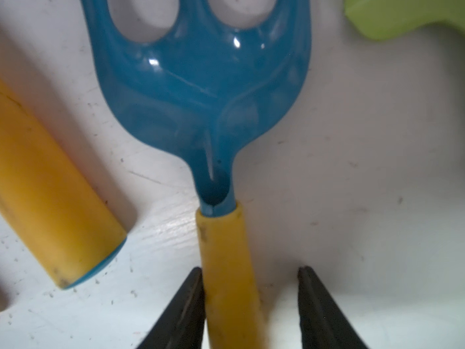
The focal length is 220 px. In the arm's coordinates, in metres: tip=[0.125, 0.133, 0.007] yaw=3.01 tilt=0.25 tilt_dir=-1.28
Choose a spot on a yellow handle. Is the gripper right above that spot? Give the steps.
Yellow handle: at (233, 309)
Spot straight below the gripper: (248, 279)
Gap right in the image ~ -0.004 m
Gap up in the image ~ 0.001 m
Image right, in the arm's axes = (cos(yaw), sin(yaw)) = (cos(3.01), sin(3.01)) = (-0.991, 0.131)
Image up, in the arm's axes = (-sin(yaw), cos(yaw)) = (-0.131, -0.991)
Move = gap right * image right + gap up * image up = -0.004 * (-0.991, 0.131) + 0.001 * (-0.131, -0.991) = (0.004, -0.002) m
Target = tip + move = (0.125, 0.133) + (0.004, -0.002) = (0.129, 0.131) m
Length of the move = sqrt(0.004**2 + (-0.002)**2) = 0.004 m
Lined up (within 0.02 m)? 0.004 < 0.02, so yes
